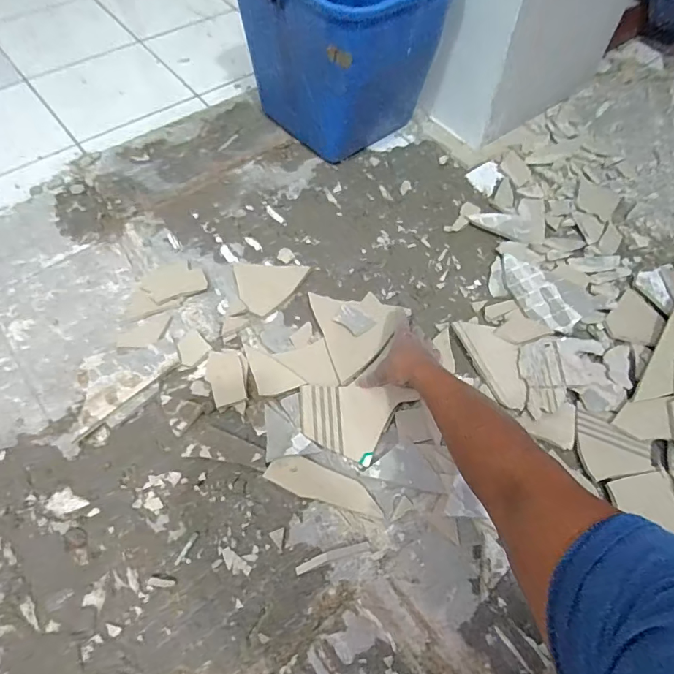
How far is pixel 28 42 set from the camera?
1.26 m

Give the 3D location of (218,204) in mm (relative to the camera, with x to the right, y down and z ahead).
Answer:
(-241, -271, 947)

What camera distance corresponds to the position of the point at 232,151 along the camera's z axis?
1.03 m

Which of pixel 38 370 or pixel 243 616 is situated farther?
pixel 38 370

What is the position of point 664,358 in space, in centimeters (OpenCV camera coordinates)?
(54.7, 3.6, 71.1)

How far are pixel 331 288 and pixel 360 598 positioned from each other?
0.51 m

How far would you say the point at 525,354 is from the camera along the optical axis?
0.73m

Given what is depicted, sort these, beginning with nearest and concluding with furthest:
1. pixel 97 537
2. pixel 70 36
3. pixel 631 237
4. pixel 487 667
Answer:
pixel 487 667 → pixel 97 537 → pixel 631 237 → pixel 70 36

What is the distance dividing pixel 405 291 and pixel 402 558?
1.495 feet

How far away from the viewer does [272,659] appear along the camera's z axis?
54.8 cm

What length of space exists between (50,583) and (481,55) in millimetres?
1141

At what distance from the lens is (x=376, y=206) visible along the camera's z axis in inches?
37.08

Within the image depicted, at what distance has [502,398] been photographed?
27.49 inches

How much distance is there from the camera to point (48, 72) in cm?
118.4

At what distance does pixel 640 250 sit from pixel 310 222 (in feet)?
2.20

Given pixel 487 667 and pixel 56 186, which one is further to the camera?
pixel 56 186

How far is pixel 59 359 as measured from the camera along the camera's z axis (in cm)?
77.1

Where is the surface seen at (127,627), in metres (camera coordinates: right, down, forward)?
(-0.263, 0.367, 0.569)

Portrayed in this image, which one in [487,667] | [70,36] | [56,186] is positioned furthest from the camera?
[70,36]

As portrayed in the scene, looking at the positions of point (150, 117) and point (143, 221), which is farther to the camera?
point (150, 117)

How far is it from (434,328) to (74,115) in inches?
38.38

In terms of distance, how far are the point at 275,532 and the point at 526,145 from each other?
38.18 inches

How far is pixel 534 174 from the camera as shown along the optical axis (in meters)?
0.98
